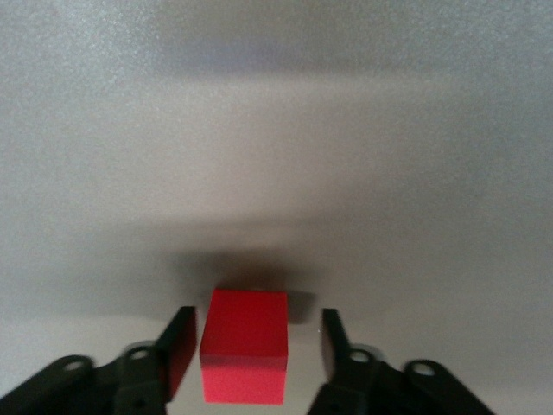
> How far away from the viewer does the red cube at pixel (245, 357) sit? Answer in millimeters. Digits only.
126
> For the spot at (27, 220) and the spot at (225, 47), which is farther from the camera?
spot at (27, 220)
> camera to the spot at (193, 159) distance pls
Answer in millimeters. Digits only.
124
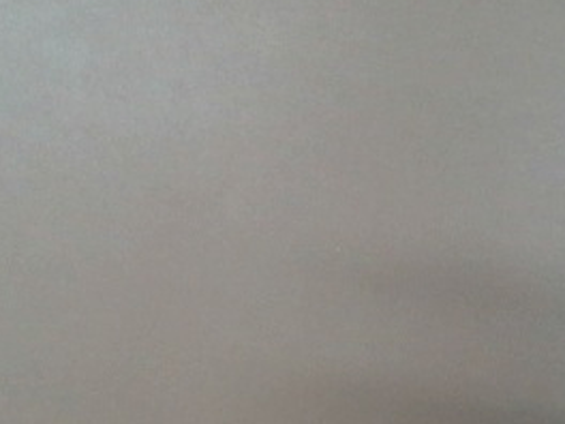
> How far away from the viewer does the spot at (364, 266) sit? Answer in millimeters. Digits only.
604
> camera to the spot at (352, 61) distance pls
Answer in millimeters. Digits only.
596
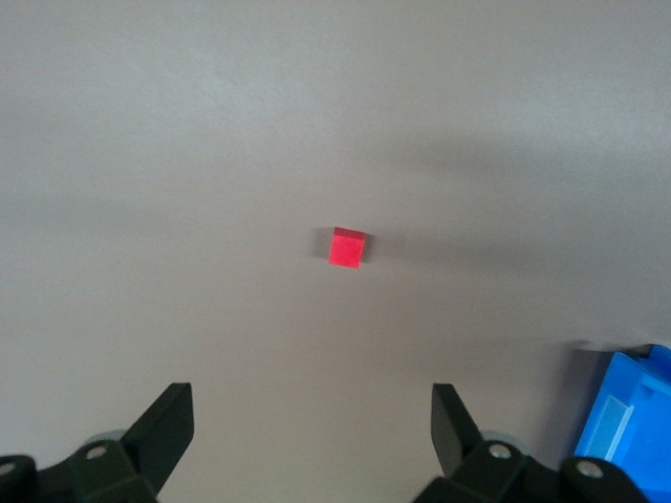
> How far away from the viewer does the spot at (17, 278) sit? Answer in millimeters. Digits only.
516
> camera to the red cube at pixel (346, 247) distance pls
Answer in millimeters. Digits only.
451
